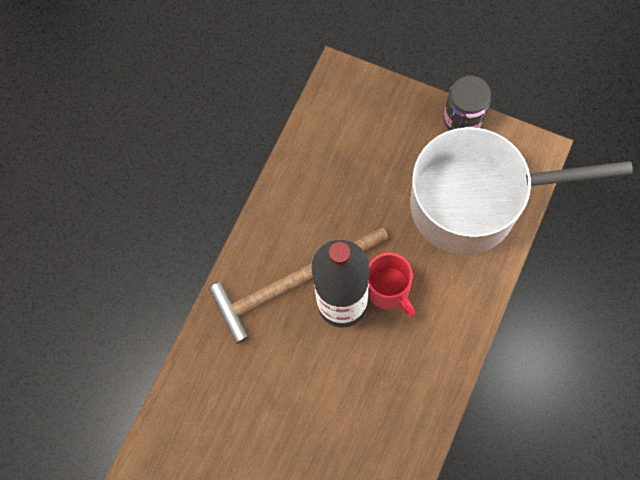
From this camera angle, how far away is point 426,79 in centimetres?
242.7

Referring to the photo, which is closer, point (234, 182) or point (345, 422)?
point (345, 422)

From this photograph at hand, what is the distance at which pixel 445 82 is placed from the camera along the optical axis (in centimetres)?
242.2

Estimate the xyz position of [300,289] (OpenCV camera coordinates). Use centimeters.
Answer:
(-3.5, 8.9, 154.8)

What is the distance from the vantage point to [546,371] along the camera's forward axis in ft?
7.104

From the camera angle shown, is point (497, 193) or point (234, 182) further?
point (234, 182)

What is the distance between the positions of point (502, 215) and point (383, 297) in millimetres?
289

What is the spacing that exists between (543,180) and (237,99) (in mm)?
1176

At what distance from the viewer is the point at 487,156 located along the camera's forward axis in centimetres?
158.5

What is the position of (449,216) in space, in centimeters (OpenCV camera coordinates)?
(23.6, -4.3, 157.5)

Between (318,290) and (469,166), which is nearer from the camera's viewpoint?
(318,290)

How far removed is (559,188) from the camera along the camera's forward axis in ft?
7.588

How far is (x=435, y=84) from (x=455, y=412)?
3.941 feet

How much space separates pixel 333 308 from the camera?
139.3 centimetres

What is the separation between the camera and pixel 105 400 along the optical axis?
2185 millimetres

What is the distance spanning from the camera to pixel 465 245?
1.500 meters

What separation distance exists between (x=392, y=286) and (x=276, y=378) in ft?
0.856

